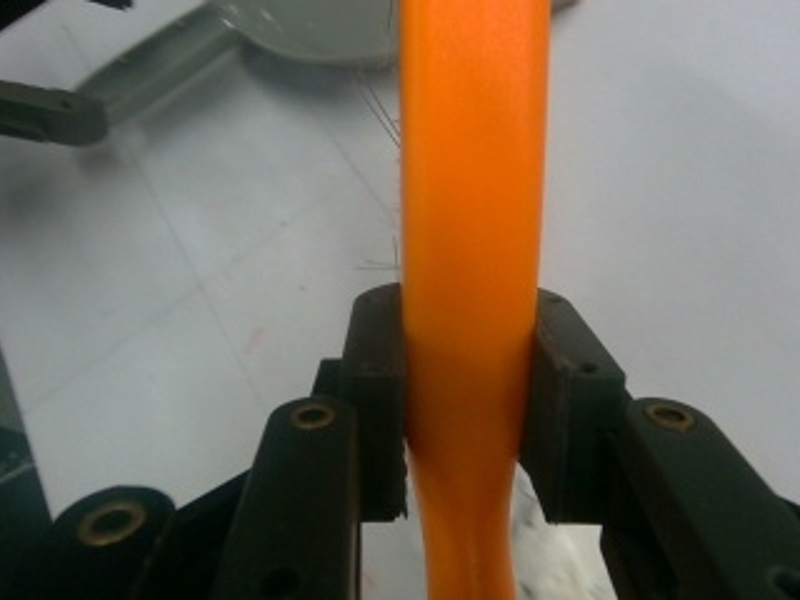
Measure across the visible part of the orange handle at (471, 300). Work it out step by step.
Real size: about 2.1 cm
Edges: (403, 300), (533, 300)
Size in pixels = 533 - 403 = 130 px
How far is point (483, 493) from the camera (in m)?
0.09
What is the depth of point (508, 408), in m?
0.09
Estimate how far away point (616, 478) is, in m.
0.07
